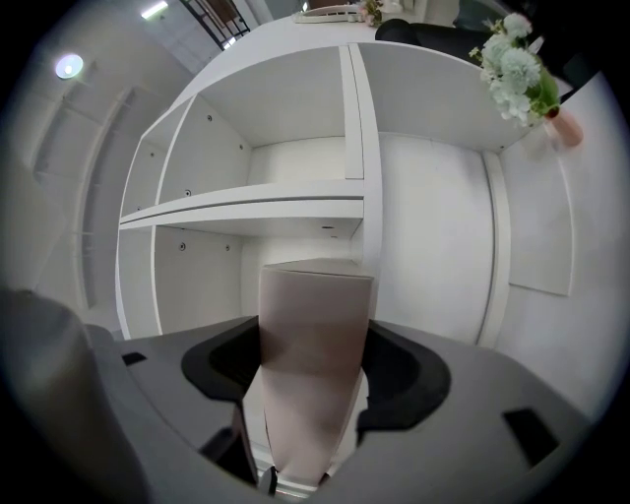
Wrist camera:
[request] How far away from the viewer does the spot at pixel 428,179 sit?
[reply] 319 mm.
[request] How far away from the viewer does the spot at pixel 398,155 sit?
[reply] 334 mm.
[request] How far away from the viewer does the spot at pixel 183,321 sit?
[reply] 227 mm.
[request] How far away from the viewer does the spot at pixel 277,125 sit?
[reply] 323 mm.
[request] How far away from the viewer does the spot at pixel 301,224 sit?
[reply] 171 mm.
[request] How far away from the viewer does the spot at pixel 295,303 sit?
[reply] 72 mm.
